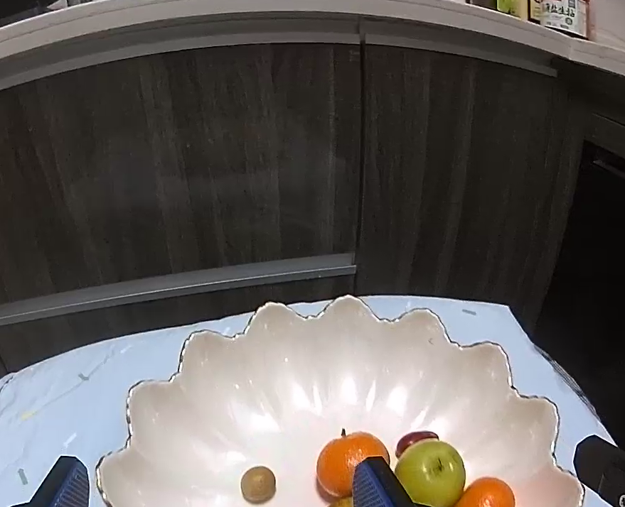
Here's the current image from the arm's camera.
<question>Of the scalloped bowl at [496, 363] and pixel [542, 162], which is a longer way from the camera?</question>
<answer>Pixel [542, 162] is the farther one.</answer>
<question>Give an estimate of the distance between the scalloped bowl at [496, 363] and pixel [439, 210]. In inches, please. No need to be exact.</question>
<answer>Around 16 in, point to point.</answer>
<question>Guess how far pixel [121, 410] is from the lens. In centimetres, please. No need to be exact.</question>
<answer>About 31 cm.</answer>
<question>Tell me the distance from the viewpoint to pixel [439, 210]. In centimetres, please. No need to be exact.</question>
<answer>The depth is 67 cm.</answer>
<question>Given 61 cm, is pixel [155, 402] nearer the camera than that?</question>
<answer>yes</answer>
